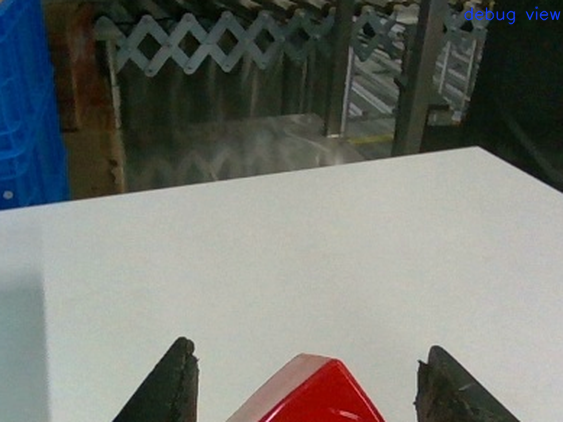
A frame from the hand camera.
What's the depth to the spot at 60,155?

1009 mm.

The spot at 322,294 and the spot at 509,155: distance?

816 mm.

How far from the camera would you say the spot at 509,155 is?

1233 mm.

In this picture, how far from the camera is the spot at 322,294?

570 mm.

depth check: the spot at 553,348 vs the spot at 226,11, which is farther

The spot at 226,11.

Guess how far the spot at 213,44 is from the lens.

1647 mm.

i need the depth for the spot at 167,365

85 mm.

